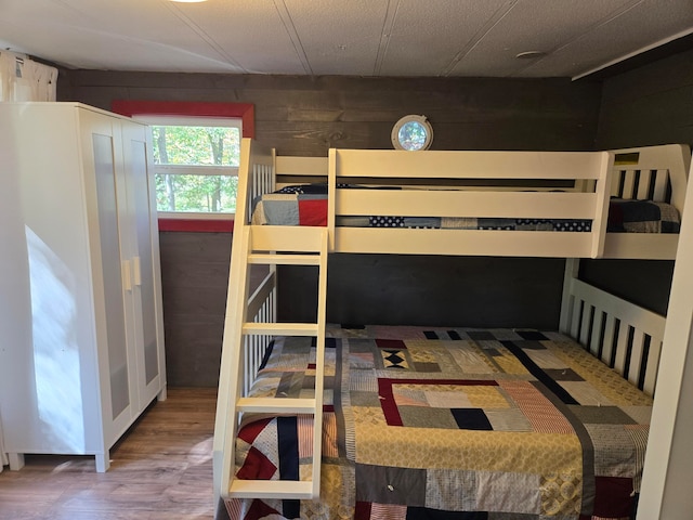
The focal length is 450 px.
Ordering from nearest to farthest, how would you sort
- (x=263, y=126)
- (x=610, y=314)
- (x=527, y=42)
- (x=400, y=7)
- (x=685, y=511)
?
(x=685, y=511), (x=400, y=7), (x=527, y=42), (x=610, y=314), (x=263, y=126)

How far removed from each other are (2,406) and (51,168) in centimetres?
119

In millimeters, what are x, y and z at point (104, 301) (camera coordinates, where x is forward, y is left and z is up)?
(2201, 1178, -203)

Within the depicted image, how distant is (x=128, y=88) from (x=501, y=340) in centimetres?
273

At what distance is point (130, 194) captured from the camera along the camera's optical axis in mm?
2455

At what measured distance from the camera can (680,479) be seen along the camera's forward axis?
3.50ft

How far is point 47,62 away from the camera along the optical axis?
8.45ft

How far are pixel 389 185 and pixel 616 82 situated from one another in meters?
1.41

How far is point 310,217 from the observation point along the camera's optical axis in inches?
70.2

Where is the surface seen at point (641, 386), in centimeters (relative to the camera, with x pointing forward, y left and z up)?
(218, -142, -61)

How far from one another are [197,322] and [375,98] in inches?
73.4

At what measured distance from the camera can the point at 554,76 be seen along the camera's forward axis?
2688mm

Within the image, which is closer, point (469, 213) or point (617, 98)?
point (469, 213)

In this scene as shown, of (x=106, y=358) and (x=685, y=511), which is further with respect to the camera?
(x=106, y=358)

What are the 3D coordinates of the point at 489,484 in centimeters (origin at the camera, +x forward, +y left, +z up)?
(159, -50, -79)

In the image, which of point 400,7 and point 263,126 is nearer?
point 400,7

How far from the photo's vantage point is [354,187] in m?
2.02

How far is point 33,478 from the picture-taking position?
2.19 meters

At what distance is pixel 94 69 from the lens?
278 cm

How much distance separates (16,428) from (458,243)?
2280 millimetres

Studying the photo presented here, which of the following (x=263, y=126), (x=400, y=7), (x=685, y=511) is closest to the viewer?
(x=685, y=511)

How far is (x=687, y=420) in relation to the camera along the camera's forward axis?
1041mm

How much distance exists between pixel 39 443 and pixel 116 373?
0.46 m
